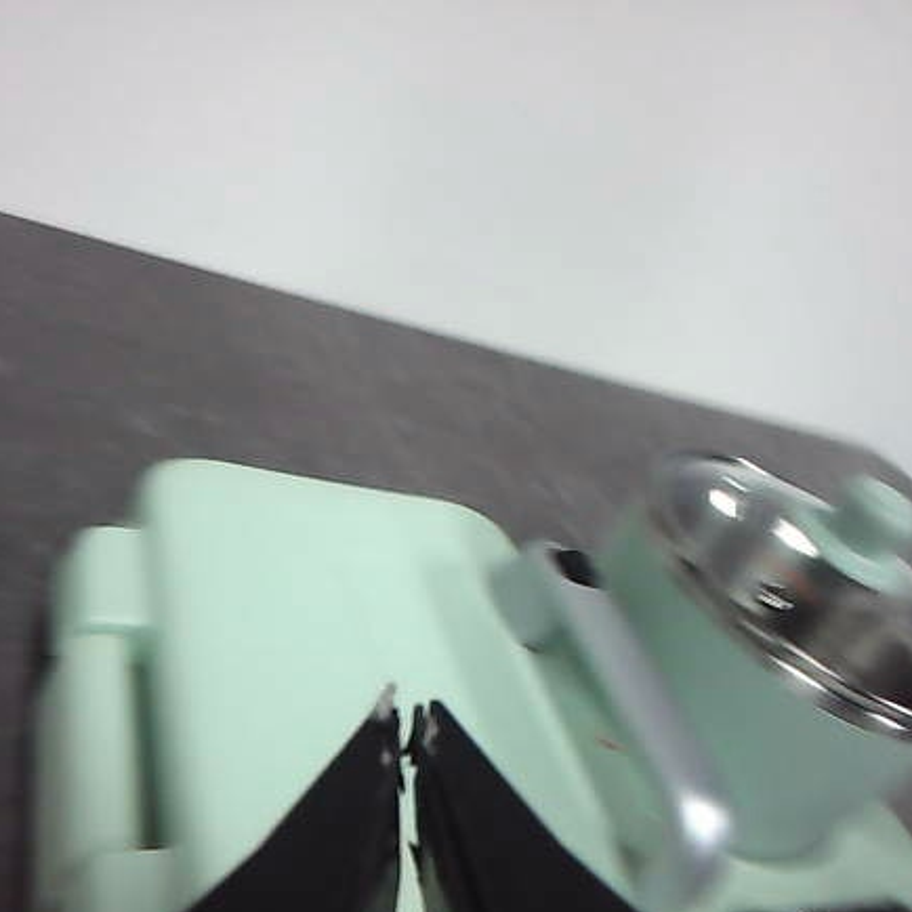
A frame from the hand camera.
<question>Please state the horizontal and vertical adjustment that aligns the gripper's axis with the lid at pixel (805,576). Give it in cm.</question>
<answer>Right 15.5 cm / down 8.7 cm</answer>
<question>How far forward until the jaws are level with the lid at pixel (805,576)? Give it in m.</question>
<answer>Approximately 0.238 m</answer>
